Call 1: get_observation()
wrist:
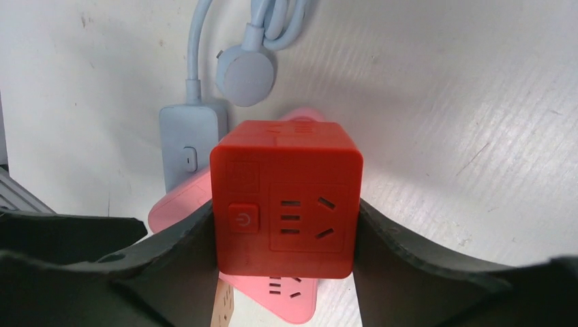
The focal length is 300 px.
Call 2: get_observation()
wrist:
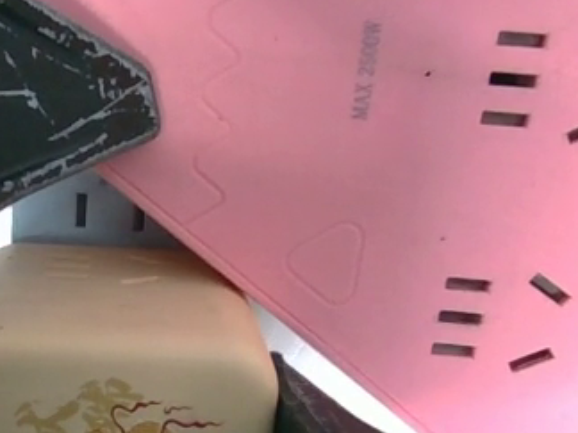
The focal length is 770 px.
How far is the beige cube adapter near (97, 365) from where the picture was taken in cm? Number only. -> 10.8
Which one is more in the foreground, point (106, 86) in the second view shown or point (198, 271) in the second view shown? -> point (106, 86) in the second view shown
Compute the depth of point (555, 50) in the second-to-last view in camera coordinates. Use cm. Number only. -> 13.6
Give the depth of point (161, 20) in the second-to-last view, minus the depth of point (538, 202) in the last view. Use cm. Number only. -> 8.4
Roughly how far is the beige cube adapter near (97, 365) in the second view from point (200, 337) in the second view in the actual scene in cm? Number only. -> 1.6
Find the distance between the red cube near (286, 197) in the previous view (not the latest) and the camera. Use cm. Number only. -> 11.3
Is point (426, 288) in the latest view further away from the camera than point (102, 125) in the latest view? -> Yes.
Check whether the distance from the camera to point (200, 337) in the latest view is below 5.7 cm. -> No.
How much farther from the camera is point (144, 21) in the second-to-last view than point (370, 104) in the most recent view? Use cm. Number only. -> 9.9
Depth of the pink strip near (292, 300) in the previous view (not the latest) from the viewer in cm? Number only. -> 20.0
